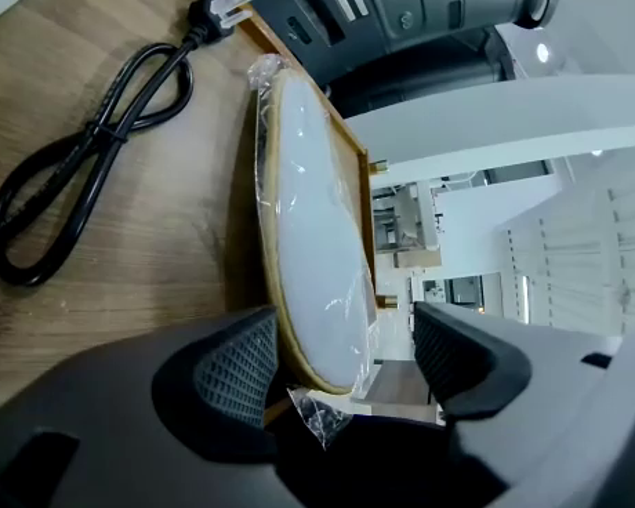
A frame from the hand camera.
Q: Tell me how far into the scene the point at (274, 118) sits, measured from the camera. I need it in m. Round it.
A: Somewhere near 0.12 m.
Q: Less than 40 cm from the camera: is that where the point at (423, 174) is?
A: no
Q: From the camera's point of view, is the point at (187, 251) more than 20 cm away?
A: no
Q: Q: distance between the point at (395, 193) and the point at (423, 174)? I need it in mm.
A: Roughly 578 mm in a straight line.
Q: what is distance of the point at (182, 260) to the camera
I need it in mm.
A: That's 106 mm.
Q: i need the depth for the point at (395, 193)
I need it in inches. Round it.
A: Approximately 48 in.
